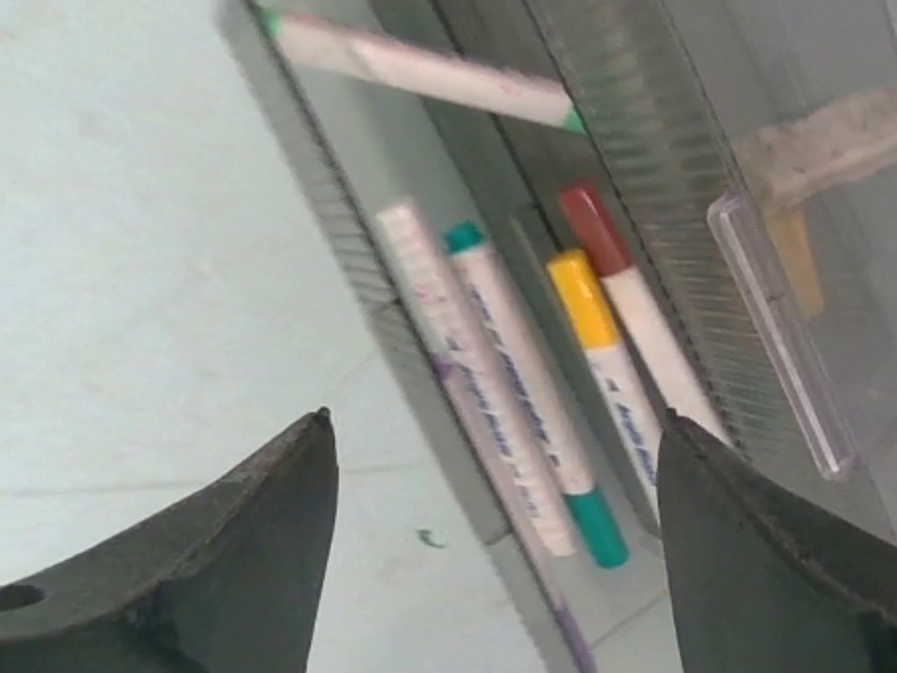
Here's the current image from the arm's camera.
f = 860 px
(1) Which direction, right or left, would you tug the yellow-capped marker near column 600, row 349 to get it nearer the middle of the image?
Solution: Left
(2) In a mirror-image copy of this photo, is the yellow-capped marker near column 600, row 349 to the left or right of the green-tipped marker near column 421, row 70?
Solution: Left
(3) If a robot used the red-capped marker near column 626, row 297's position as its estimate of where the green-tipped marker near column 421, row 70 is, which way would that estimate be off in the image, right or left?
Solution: Right
